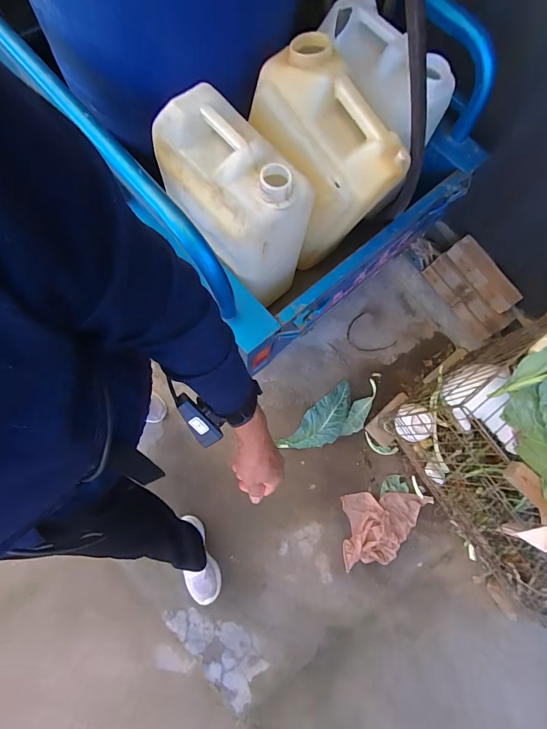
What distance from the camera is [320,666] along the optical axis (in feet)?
3.507

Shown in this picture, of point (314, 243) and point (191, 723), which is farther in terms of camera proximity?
point (191, 723)

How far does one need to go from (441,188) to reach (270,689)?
4.687 ft

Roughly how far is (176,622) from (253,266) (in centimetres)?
104.5

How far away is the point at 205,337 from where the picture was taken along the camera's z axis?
0.341 metres

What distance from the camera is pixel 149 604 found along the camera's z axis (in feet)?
3.621

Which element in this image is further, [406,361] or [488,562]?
[406,361]

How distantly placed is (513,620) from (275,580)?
0.722 m

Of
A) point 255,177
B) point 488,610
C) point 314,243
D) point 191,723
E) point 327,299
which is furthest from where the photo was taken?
point 488,610

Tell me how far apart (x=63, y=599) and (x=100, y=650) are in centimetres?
18.6

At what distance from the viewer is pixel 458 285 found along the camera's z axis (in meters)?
1.225

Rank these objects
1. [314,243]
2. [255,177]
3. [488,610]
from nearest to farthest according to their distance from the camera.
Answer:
[255,177]
[314,243]
[488,610]

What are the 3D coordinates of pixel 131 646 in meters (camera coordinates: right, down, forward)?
(-0.420, 0.832, 1.075)

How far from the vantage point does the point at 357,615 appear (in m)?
1.114

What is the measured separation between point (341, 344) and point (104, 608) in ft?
3.795

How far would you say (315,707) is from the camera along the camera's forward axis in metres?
1.030

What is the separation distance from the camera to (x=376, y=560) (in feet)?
3.750

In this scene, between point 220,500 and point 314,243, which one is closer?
point 314,243

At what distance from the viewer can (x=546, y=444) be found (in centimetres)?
76.5

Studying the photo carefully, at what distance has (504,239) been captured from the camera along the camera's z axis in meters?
1.129

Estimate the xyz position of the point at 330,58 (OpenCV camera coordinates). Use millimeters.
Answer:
(96, -512, 609)

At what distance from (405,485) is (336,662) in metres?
0.560

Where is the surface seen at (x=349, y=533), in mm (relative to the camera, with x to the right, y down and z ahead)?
(246, 546, 1178)
